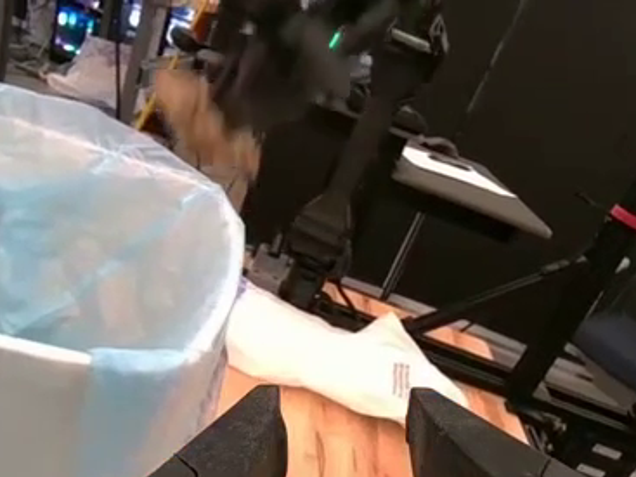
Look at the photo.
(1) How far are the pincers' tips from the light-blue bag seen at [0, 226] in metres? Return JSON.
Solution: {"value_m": 0.237}
